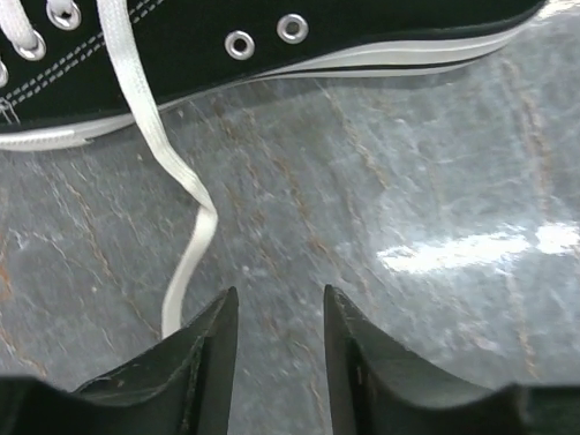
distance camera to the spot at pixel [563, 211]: 17.8 cm
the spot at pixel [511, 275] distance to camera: 18.3 cm
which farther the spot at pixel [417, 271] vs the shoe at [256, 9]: the spot at pixel [417, 271]
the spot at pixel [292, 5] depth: 13.6 cm
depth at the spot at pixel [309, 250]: 18.9 cm
